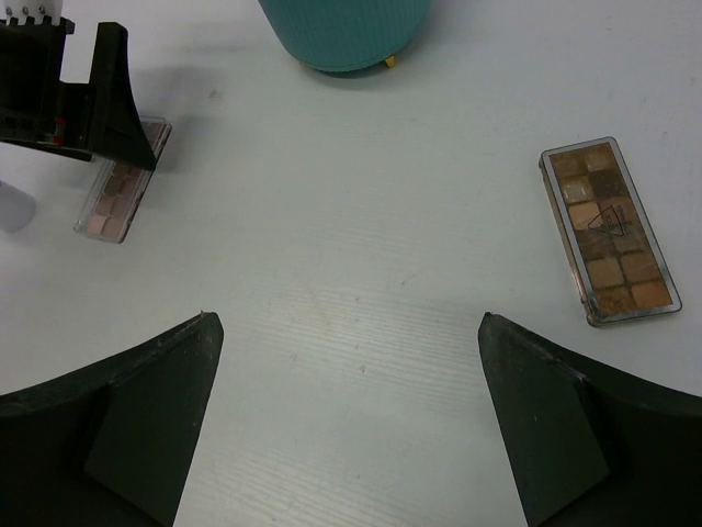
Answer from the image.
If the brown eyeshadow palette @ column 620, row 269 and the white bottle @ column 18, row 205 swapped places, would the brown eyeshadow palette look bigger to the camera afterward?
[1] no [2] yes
[1] no
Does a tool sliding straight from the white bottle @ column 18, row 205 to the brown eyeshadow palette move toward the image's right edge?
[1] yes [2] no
[1] yes
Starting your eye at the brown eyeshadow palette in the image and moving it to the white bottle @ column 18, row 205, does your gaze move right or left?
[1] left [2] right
[1] left
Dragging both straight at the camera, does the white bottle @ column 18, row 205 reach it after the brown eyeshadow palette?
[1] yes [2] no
[1] yes
